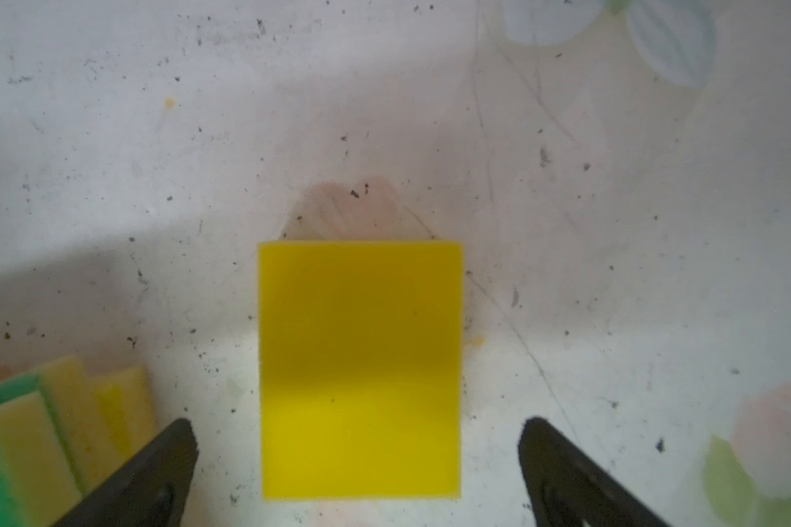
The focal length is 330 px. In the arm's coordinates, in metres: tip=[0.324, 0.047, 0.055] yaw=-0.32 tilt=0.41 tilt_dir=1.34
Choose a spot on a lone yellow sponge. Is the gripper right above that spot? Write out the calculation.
Lone yellow sponge: pixel (360, 369)
Where the gripper would land: (362, 397)
Offset right in the image ≈ -0.001 m
Offset up in the image ≈ 0.009 m
Image right, in the arm's axes = (cos(yaw), sin(yaw)) = (cos(-0.32), sin(-0.32)) = (0.949, -0.315)
Image up, in the arm's axes = (-sin(yaw), cos(yaw)) = (0.315, 0.949)
Move = offset right * image right + offset up * image up = -0.001 * (0.949, -0.315) + 0.009 * (0.315, 0.949) = (0.002, 0.009) m
New position = tip + move = (0.324, 0.047) + (0.002, 0.009) = (0.326, 0.056) m
Distance to move = sqrt(0.002^2 + 0.009^2) = 0.009 m
Lined up (within 0.02 m)? 0.009 < 0.02, so yes
